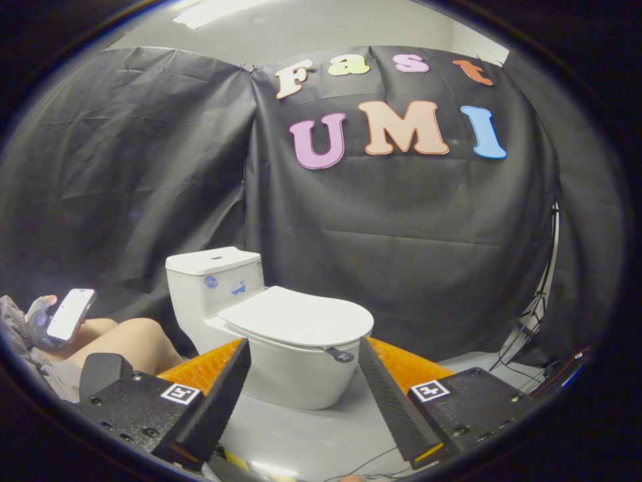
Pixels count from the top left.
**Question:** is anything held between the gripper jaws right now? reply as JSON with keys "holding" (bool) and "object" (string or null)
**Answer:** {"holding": false, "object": null}

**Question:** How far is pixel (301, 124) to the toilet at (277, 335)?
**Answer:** 105.5 cm

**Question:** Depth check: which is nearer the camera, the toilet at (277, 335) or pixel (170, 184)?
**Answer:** the toilet at (277, 335)

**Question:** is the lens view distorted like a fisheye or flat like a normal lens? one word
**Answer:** Fisheye

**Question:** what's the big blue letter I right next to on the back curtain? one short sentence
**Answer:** The blue I is to the right of the orange letter M.

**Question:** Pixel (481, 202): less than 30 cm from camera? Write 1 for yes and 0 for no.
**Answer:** 0

